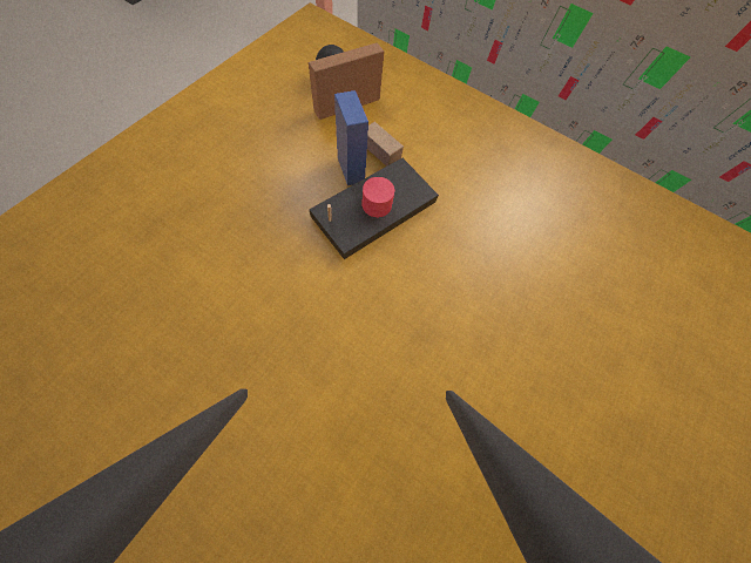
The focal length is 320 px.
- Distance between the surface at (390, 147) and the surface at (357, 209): 119 millimeters
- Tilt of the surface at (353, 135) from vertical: 0°
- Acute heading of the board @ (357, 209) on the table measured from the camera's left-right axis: 37°
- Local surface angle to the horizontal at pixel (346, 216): 0°
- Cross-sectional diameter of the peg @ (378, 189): 42 millimeters
